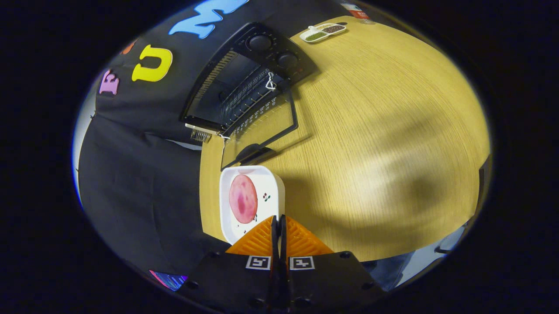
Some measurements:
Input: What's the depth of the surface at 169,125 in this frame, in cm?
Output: 75.5 centimeters
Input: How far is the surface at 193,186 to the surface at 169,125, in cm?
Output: 54.2 centimeters
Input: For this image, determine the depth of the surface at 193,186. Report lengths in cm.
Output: 83.2 centimeters
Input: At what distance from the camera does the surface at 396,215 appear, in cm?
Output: 11.9 centimeters
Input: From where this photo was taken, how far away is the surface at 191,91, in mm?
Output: 217 millimeters
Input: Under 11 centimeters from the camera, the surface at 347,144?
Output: no
